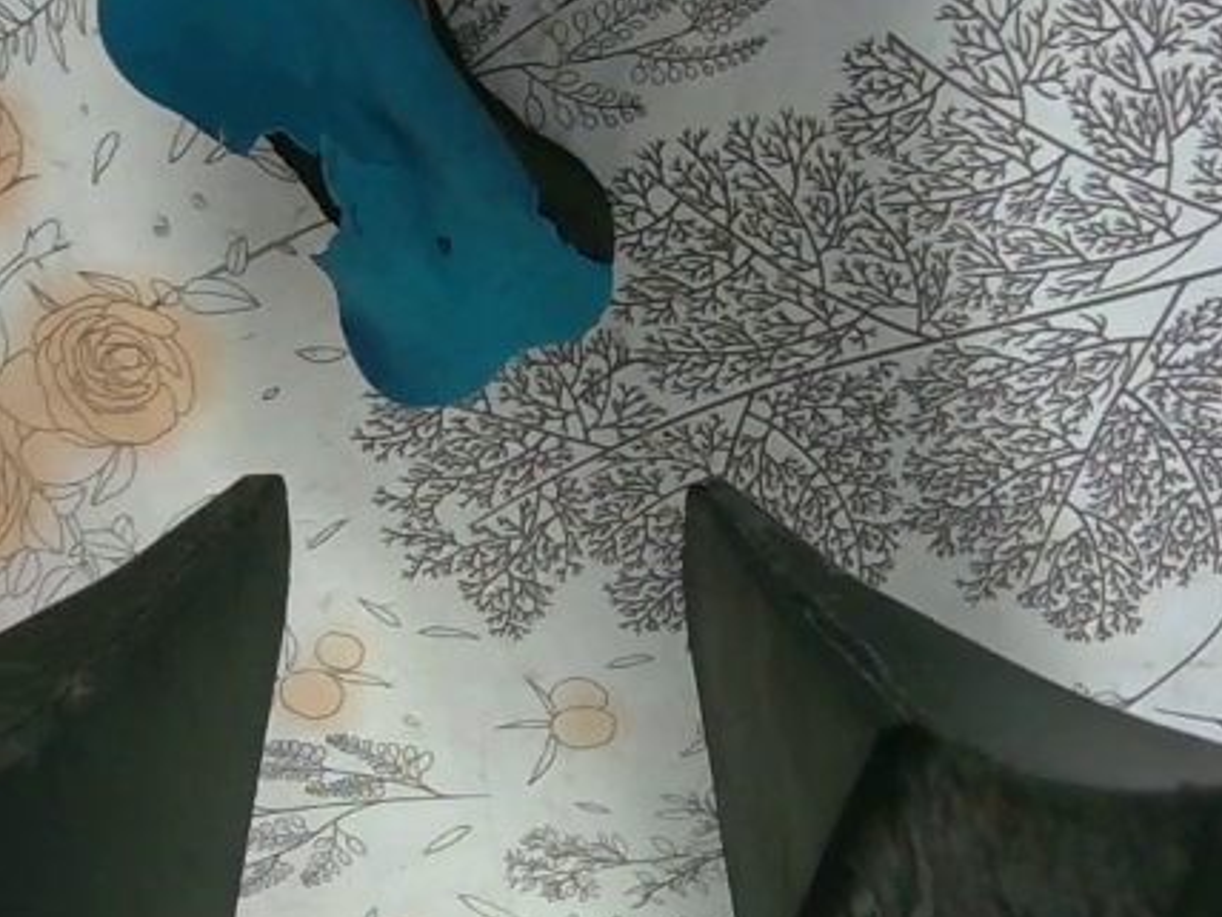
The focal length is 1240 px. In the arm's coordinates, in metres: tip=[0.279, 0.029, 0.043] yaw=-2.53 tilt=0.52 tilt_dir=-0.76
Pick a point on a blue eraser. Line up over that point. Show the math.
Blue eraser: at (261, 27)
Spot straight below the gripper: (515, 368)
Error right in the picture ~ -0.028 m
Error up in the picture ~ 0.054 m
Picture right, in the arm's axes = (cos(yaw), sin(yaw)) = (cos(-2.53), sin(-2.53)) = (-0.819, -0.574)
Picture up, in the arm's axes = (-sin(yaw), cos(yaw)) = (0.574, -0.819)
Move = error right * picture right + error up * picture up = -0.028 * (-0.819, -0.574) + 0.054 * (0.574, -0.819) = (0.054, -0.028) m
New position = tip + move = (0.279, 0.029) + (0.054, -0.028) = (0.333, 0.001) m
Distance to move = sqrt(0.054**2 + (-0.028)**2) = 0.061 m
Lined up before the move (within 0.02 m)? 0.061 >= 0.02, so no
